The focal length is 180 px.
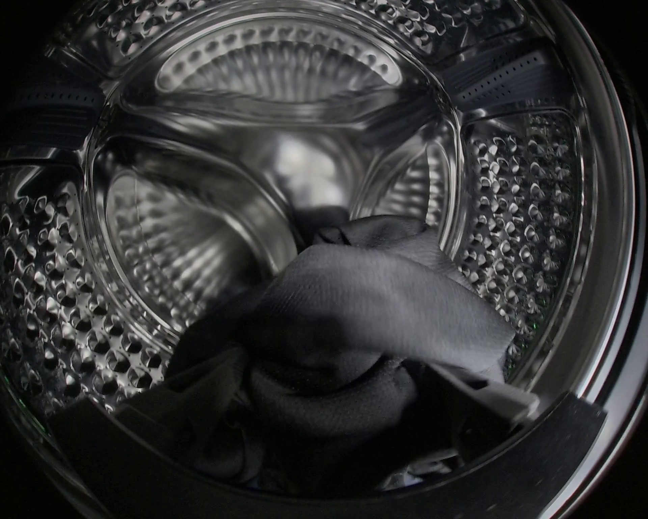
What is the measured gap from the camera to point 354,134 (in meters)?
0.147

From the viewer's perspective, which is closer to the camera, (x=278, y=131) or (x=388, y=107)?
(x=278, y=131)

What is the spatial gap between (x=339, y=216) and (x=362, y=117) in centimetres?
10.8

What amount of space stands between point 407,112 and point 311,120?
0.136 m

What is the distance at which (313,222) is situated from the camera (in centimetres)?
15.2

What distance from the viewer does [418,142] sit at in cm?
18.3

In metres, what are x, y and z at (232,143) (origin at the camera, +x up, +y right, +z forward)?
(0.097, -0.076, 0.119)

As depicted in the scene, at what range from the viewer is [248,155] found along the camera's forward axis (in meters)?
0.125

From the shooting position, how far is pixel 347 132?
0.469 feet

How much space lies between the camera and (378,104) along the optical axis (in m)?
0.148

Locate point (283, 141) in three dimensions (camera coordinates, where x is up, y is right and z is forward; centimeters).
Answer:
(9.9, -3.4, 12.8)

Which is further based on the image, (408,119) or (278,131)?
(408,119)

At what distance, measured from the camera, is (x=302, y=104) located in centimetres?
12.3

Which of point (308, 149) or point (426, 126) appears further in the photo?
point (426, 126)

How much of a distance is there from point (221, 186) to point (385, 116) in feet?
0.609

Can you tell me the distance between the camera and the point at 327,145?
0.459ft

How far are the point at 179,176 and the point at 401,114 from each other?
0.815 feet
